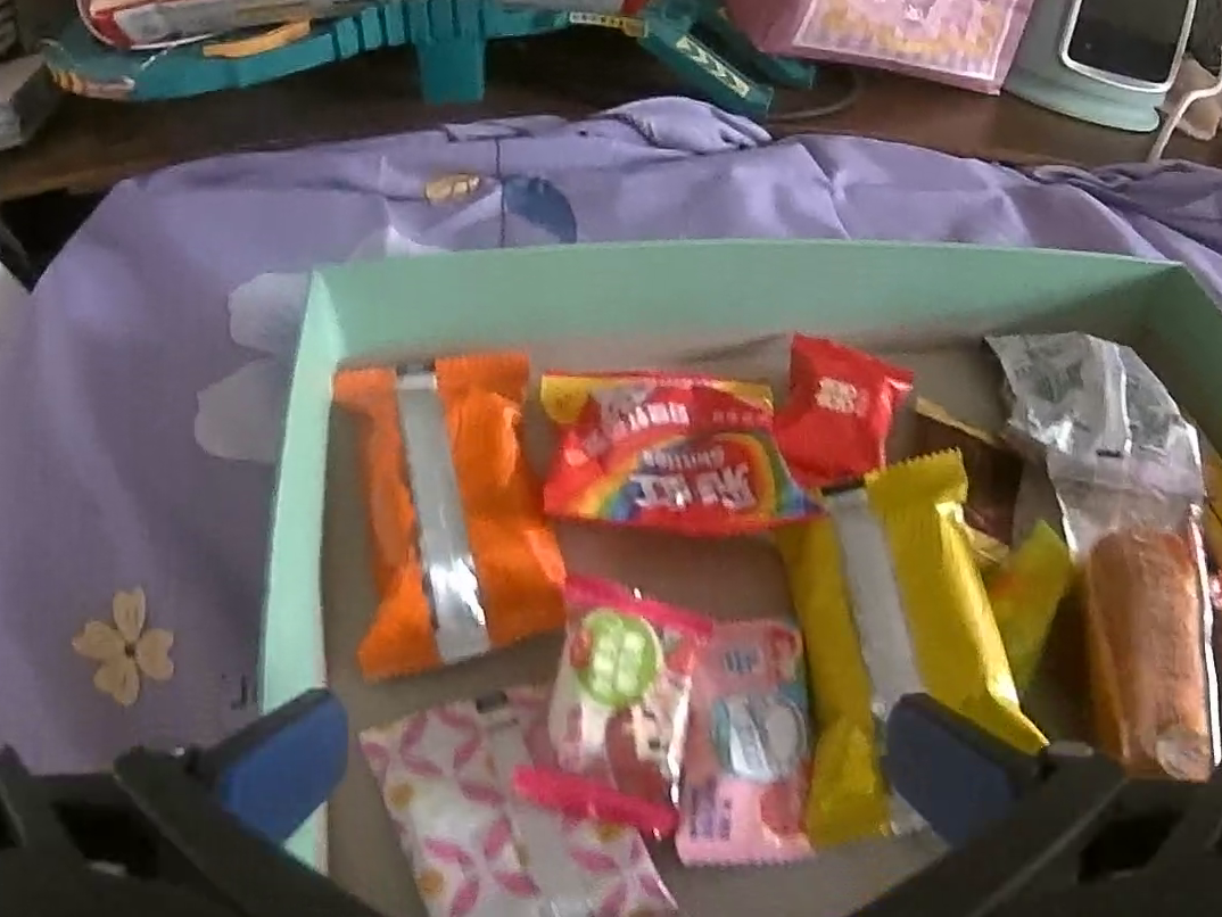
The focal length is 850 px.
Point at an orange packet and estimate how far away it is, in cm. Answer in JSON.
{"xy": [450, 513], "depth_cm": 24.7}
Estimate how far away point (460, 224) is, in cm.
38.6
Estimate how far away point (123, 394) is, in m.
0.302
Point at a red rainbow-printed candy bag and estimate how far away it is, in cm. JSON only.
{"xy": [668, 457], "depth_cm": 27.2}
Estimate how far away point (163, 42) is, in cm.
38.0
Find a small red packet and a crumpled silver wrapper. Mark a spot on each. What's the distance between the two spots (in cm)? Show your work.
Small red packet: pixel (837, 405), depth ≈ 29.0 cm
Crumpled silver wrapper: pixel (1075, 399), depth ≈ 29.4 cm
Offset across the image ≈ 10.1 cm
Depth offset = 29.4 - 29.0 = 0.4 cm
Distance = √(offset across the image² + depth offset²) = √(10.1² + 0.4²) = 10.1 cm
